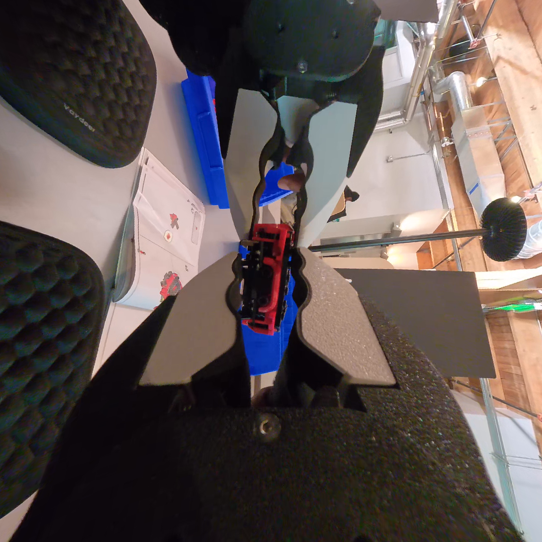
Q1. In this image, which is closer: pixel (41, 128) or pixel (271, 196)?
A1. pixel (41, 128)

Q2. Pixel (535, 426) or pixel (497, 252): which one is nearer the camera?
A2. pixel (497, 252)

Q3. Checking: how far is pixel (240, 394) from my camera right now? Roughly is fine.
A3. around 17 centimetres

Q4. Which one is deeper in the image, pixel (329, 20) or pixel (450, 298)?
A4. pixel (450, 298)

